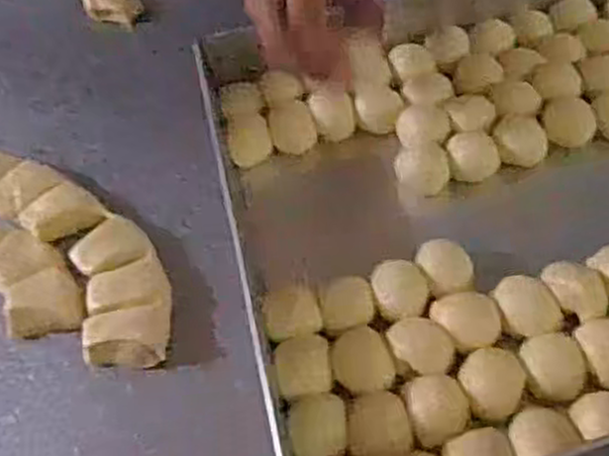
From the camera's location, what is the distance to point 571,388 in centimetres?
44.7

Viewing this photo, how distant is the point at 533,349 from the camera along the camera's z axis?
18.36 inches

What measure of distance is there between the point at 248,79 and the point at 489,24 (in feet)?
0.709

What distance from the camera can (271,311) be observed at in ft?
1.676

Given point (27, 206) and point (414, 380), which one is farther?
point (27, 206)

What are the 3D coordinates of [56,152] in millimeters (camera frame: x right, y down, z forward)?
(-257, -81, 874)

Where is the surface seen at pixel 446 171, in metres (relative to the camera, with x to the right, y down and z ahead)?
(0.109, -0.043, 0.576)

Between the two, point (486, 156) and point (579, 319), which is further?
point (486, 156)

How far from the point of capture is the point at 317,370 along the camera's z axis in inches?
18.94

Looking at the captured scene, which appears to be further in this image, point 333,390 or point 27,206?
point 27,206

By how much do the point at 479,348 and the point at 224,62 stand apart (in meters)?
0.308

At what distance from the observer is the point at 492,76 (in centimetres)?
61.4

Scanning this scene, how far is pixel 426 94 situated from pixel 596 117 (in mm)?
137

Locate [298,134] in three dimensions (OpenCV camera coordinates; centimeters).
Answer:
(-0.2, -7.6, 62.5)

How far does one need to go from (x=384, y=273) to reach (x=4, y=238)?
0.273m

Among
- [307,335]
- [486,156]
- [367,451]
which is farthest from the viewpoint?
[486,156]

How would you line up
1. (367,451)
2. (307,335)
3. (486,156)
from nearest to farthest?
(367,451) → (307,335) → (486,156)

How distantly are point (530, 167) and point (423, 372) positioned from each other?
0.651 ft

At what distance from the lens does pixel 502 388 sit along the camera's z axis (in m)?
0.453

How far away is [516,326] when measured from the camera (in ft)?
1.583

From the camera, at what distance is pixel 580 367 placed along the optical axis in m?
0.453

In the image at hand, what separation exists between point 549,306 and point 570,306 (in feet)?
0.054

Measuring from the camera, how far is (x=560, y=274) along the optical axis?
1.568 ft
